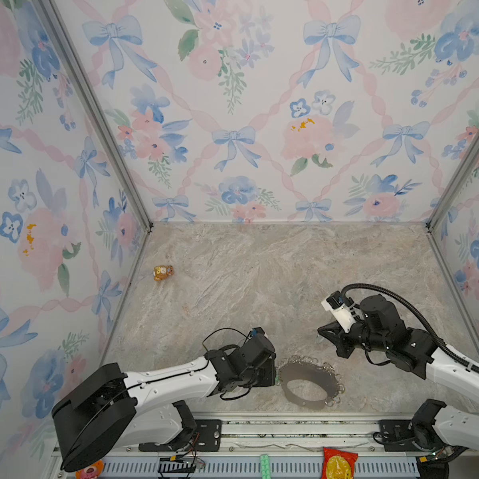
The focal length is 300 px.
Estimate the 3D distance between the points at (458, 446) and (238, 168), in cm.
97.9
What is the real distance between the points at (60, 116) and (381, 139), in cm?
93.3
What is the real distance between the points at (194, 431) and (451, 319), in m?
0.84
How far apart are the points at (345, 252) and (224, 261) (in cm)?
46.4
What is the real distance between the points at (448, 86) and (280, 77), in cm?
48.3
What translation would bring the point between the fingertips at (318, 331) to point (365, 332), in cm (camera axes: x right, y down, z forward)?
8.8, -2.6, -11.6
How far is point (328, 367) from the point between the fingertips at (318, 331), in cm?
15.5
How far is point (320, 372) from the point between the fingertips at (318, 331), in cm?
16.0
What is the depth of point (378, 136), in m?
0.98
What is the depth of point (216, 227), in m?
1.22
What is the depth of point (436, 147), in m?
1.01
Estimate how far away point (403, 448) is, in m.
0.74
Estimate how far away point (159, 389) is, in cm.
48.8
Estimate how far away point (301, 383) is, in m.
0.84
